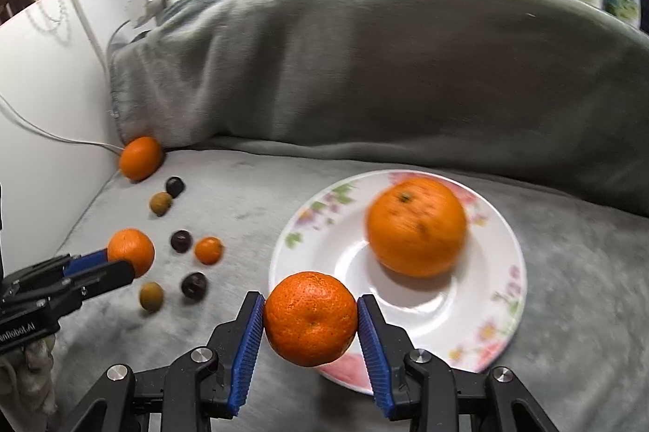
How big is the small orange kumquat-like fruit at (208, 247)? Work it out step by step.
True span ~ 2.7 cm
Opposite edges: (208, 236), (208, 265)
Span in pixels = 265 - 236 = 29 px
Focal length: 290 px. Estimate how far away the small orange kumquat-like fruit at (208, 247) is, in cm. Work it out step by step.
Distance = focal length * true span / span in pixels = 290 * 2.7 / 29 = 27.0 cm
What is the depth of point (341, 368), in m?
0.151
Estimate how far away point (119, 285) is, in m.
0.153
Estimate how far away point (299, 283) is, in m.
0.115
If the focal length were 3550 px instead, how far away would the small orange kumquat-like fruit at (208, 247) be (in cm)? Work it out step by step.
Distance = focal length * true span / span in pixels = 3550 * 2.7 / 29 = 330.5 cm
